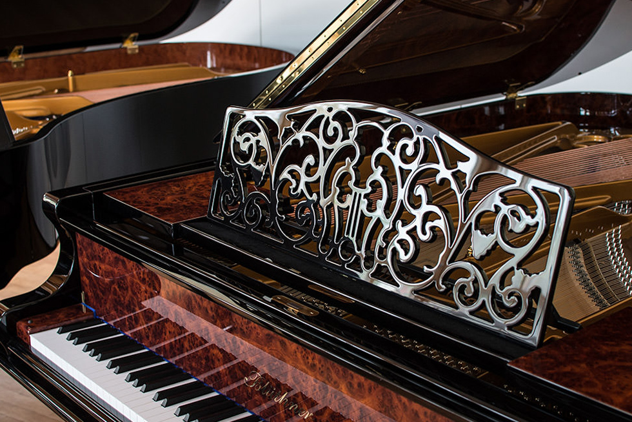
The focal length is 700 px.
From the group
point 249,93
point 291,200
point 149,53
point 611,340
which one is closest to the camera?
point 611,340

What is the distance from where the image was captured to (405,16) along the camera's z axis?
207 centimetres

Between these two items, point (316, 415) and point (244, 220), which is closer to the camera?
point (316, 415)

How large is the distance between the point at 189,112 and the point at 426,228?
3.05 m

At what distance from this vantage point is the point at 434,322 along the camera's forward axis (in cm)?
138

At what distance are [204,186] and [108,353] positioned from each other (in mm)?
609

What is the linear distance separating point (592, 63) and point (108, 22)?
3.12m

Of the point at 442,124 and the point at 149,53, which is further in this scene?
the point at 149,53

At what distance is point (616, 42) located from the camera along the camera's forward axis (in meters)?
3.10

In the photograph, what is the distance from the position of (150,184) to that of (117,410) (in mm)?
785

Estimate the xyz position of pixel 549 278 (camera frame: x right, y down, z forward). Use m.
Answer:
(0.40, 0.12, 1.20)

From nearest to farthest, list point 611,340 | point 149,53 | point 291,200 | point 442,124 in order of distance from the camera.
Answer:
1. point 611,340
2. point 291,200
3. point 442,124
4. point 149,53

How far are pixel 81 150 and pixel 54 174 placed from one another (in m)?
0.31

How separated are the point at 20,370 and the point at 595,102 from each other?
107 inches

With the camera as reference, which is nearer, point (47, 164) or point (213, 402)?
point (213, 402)

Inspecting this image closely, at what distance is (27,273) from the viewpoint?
4.18m

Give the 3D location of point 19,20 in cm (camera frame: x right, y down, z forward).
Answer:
(-188, -121, 443)

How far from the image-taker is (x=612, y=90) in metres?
4.32

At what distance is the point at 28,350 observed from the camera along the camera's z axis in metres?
2.05

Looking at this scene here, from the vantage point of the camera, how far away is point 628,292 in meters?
1.76

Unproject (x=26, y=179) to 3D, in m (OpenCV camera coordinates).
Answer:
(-1.30, -0.14, 3.15)

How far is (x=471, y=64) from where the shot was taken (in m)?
2.91

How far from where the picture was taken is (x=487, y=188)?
7.55 ft
